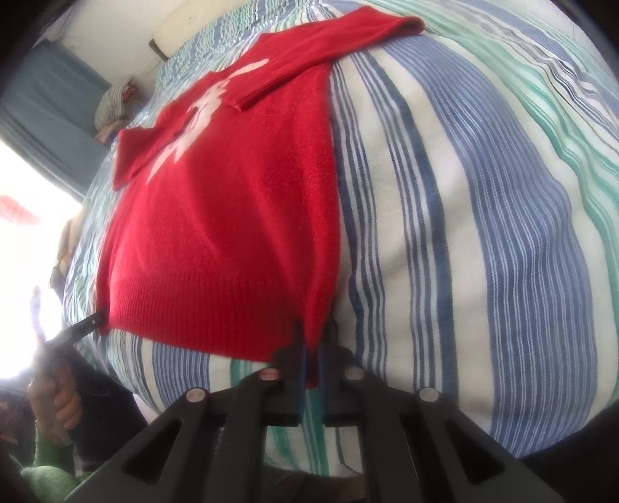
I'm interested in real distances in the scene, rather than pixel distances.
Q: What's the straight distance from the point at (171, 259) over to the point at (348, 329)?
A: 0.115 meters
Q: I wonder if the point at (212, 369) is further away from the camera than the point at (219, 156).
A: Nope
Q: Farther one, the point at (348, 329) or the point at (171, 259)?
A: The point at (171, 259)
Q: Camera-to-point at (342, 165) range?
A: 0.105 meters
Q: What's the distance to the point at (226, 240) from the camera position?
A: 0.116 meters
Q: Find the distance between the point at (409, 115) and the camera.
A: 0.096 meters
